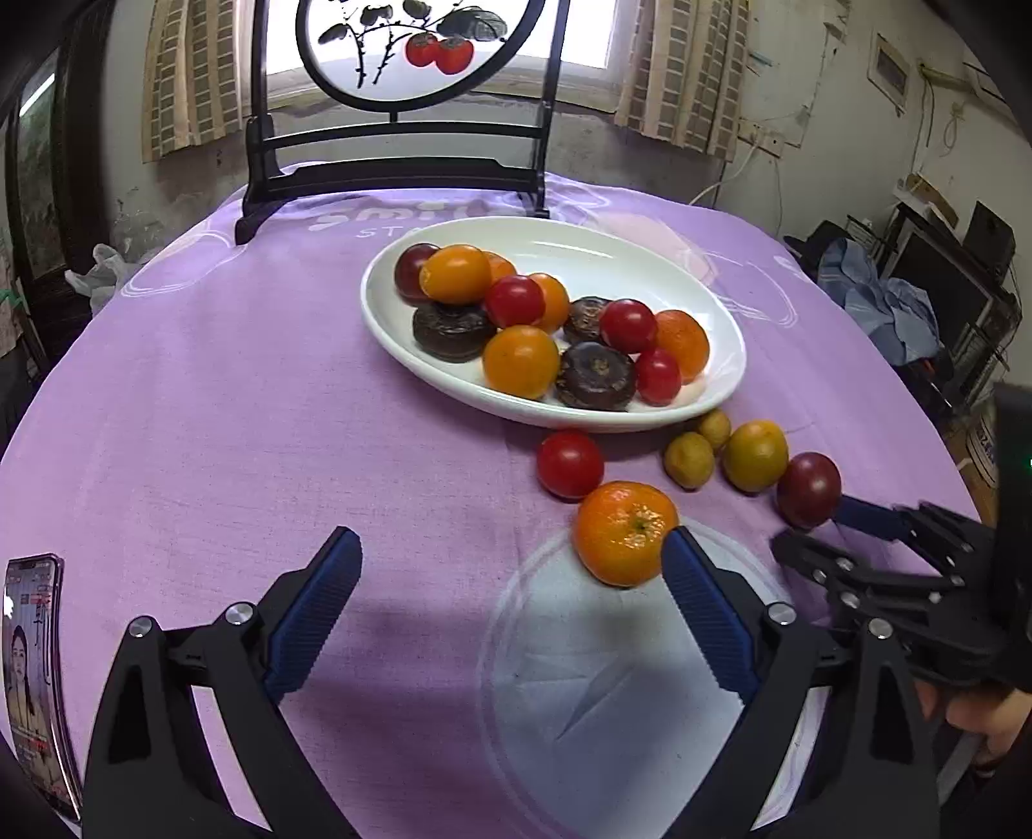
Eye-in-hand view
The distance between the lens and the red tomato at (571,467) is 161 mm.
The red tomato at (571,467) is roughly 29 mm across.
